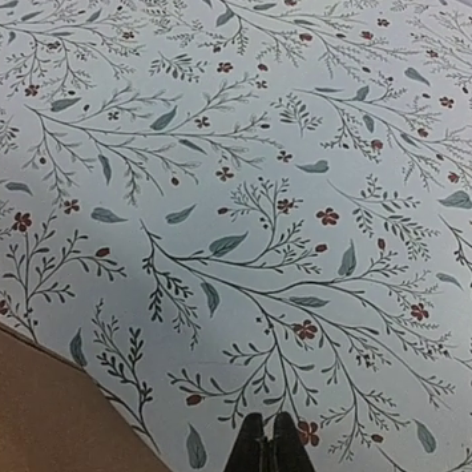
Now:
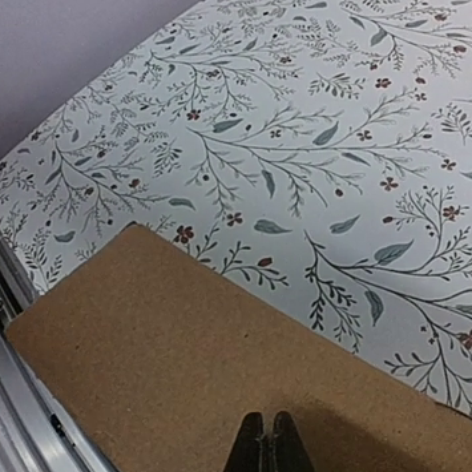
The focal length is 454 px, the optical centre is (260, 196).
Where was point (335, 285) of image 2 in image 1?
[172, 276]
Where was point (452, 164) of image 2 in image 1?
[288, 156]
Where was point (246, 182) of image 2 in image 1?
[83, 167]
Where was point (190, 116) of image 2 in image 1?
[28, 92]
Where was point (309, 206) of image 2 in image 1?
[145, 195]
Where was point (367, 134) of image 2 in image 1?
[205, 121]
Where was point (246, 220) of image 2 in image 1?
[83, 207]
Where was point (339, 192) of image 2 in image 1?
[175, 180]
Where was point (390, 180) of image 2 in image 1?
[226, 170]
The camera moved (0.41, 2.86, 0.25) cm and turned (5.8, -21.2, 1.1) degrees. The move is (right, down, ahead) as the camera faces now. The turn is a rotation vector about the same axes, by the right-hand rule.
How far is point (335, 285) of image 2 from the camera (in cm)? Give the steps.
Same point in image 1: (172, 276)
Lens distortion: small
Without the rotation = (172, 276) rotated by (-5.8, 21.2, -1.1) degrees = (344, 325)
Shift in y = 325 - 285 = 40 px
Pixels from centre = 325 - 196 = 129 px
Depth = (focal length * move down - pixels from centre * move ahead) / shift = (454 * 2.86 - 129 * 0.25) / 40 = (1298.44 - 32.25) / 40 = 1266.19 / 40 = 31.7 cm
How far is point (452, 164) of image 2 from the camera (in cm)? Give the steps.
Same point in image 1: (288, 156)
Lens distortion: too large to triangulate
Estimated depth ~ 35.7 cm
